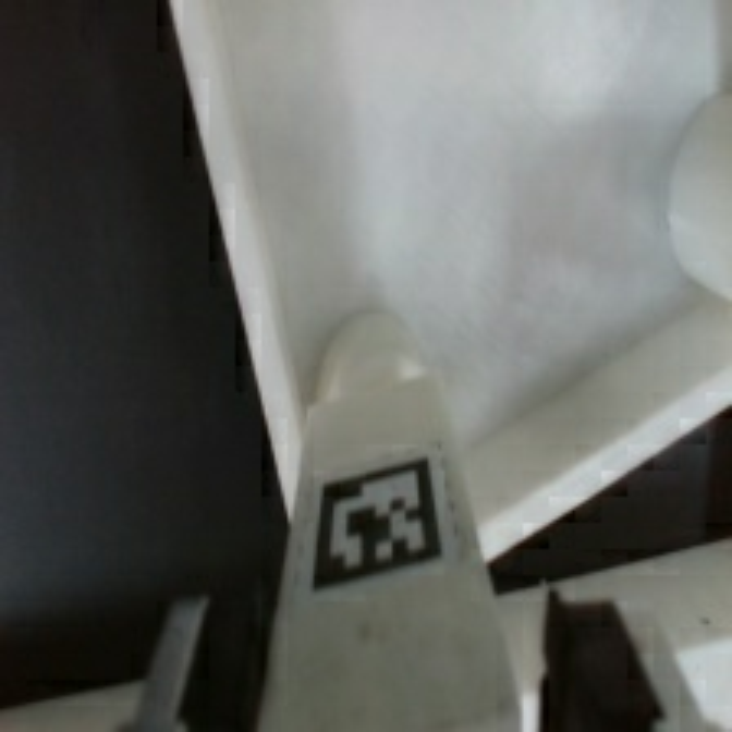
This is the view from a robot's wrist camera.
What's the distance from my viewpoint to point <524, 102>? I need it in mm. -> 147
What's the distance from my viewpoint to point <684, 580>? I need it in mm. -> 173
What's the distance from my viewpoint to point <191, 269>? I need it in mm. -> 143
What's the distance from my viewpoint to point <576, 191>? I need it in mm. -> 153
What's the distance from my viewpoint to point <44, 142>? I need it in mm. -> 133
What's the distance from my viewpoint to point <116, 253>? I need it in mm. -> 140
